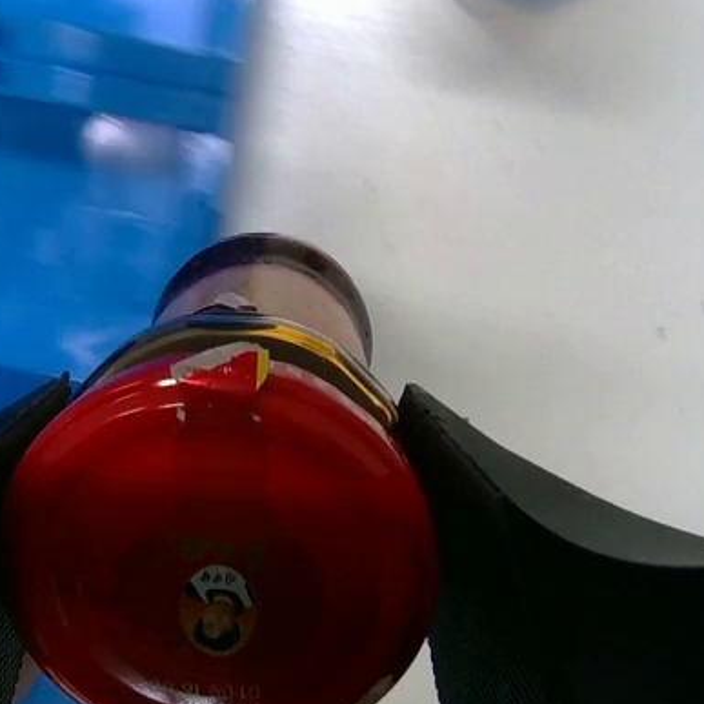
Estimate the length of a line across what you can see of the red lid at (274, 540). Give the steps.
Real span ~ 6.1 cm
Edges: (13, 575), (430, 520)
Span in pixels = sqrt((430 - 13)**2 + (575 - 520)**2) = 421 px
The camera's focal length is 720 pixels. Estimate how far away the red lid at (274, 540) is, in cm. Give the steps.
Distance from the camera = focal length * real span / span in pixels = 720 * 6.1 / 421 = 10.4 cm
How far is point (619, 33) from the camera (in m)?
0.286
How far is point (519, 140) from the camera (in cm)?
30.0
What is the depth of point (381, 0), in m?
0.290
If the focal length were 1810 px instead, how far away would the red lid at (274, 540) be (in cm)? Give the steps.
Distance from the camera = focal length * real span / span in pixels = 1810 * 6.1 / 421 = 26.2 cm
